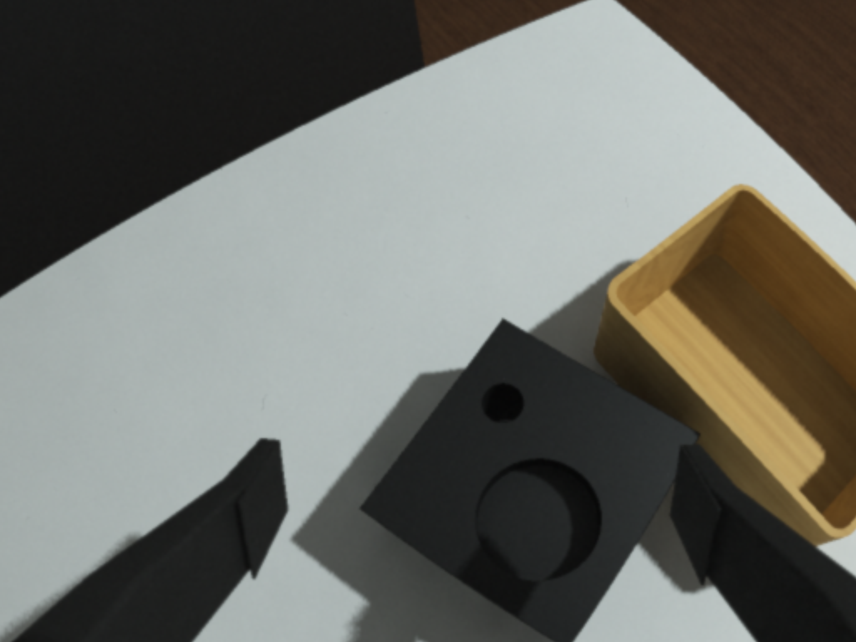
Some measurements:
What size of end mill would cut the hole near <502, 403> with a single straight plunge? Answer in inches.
0.5

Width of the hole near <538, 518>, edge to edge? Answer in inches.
1.4

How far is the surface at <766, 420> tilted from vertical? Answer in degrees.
90

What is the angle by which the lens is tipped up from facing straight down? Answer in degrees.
27

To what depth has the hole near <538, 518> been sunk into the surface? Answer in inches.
0.4

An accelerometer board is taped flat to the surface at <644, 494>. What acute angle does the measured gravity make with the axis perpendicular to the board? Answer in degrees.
0

